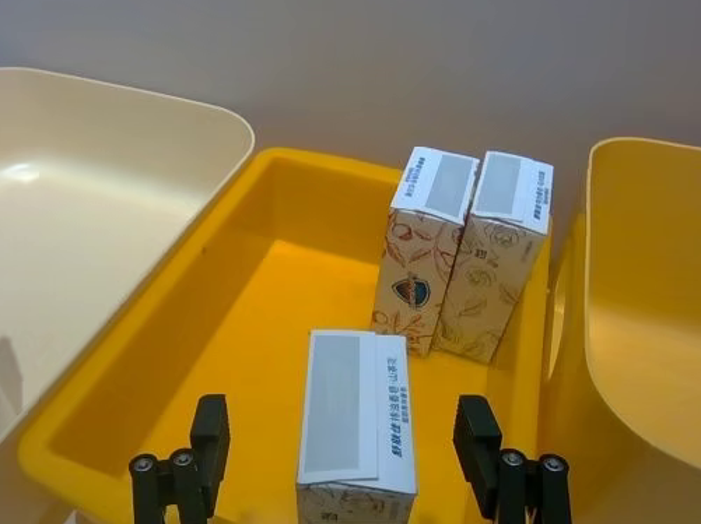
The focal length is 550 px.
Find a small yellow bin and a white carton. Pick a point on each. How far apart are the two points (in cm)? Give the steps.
Small yellow bin: pixel (277, 262), depth: about 37.5 cm
White carton: pixel (356, 478), depth: about 15.8 cm
Difference in the image plane: about 8.6 cm
Depth difference = 37.5 - 15.8 = 21.7 cm
Straight-line distance = sqrt(difference in the image plane^2 + depth difference^2) = sqrt(8.6^2 + 21.7^2) = 23.3 cm
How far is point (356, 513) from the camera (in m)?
0.17
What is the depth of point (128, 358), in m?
0.24
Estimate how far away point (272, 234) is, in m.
0.38
